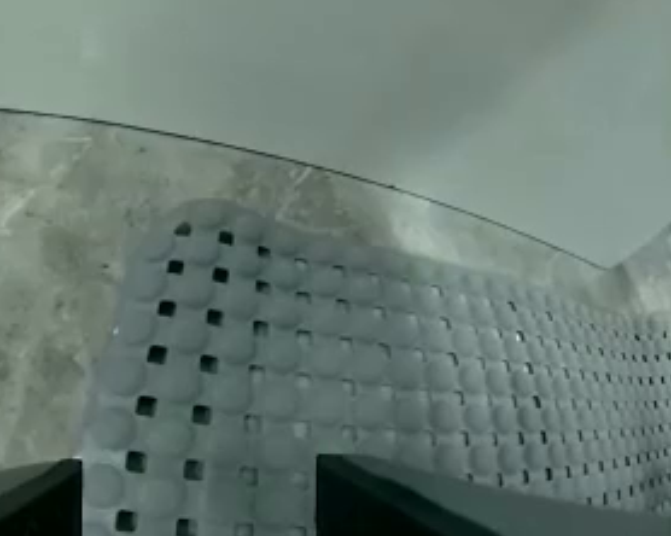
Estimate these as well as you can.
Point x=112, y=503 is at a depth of 125 millimeters.
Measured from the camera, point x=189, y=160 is 260 millimeters away.
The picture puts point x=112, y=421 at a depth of 144 millimeters.
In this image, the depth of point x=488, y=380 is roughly 267 millimeters.
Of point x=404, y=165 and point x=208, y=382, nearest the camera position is point x=208, y=382.
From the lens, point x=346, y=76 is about 253 millimeters away.
